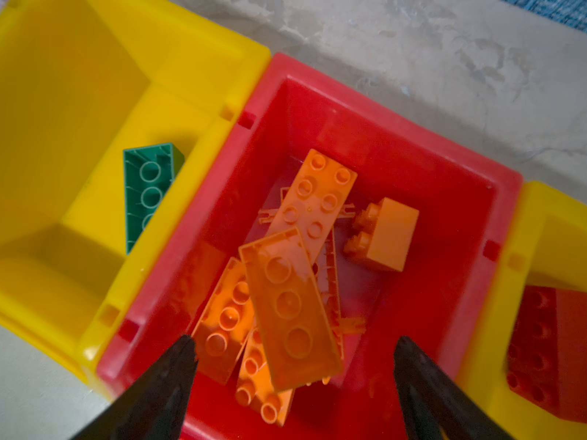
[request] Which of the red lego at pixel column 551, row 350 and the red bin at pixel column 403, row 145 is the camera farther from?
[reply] red lego
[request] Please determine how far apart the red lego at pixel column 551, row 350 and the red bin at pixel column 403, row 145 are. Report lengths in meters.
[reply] 0.140
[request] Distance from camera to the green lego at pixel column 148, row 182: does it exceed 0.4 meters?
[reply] No.
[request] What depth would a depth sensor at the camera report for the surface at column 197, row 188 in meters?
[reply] 0.101
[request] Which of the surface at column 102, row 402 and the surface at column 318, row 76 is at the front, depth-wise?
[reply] surface at column 318, row 76
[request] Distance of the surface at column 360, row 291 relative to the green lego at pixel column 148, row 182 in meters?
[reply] 0.153
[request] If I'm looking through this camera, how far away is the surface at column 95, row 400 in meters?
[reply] 0.161
